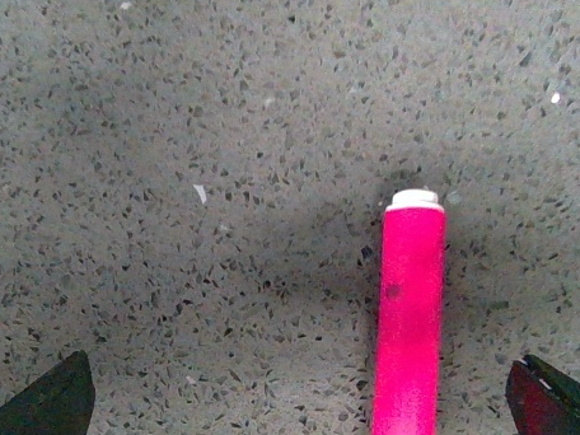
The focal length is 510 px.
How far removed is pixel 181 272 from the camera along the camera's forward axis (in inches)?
5.51

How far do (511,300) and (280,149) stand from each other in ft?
0.239

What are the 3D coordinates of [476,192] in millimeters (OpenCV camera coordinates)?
(49, -6, 139)

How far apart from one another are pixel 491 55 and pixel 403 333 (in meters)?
0.081

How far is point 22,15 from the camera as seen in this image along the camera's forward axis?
0.158 meters

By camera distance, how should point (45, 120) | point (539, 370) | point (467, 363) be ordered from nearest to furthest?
1. point (539, 370)
2. point (467, 363)
3. point (45, 120)

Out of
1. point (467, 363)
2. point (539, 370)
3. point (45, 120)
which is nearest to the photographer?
point (539, 370)

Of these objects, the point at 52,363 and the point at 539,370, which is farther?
the point at 52,363

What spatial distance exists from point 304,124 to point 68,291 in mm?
83

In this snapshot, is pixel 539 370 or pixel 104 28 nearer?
pixel 539 370

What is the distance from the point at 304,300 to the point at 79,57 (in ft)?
0.330

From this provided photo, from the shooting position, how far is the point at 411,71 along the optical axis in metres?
0.146

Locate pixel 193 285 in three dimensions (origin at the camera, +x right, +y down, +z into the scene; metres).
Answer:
(-0.027, 0.019, 0.139)

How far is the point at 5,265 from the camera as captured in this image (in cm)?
14.4

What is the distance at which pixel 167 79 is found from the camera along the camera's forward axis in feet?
0.494

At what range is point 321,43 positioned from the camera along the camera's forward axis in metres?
0.149

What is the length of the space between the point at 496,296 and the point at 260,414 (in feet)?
0.226

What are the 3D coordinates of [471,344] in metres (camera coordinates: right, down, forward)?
(0.046, 0.033, 0.132)

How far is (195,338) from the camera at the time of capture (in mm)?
136

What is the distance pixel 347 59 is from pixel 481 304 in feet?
0.250

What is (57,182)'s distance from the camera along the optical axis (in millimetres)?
147

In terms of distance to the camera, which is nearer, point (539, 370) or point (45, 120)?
point (539, 370)

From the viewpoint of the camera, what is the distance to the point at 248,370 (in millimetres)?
134
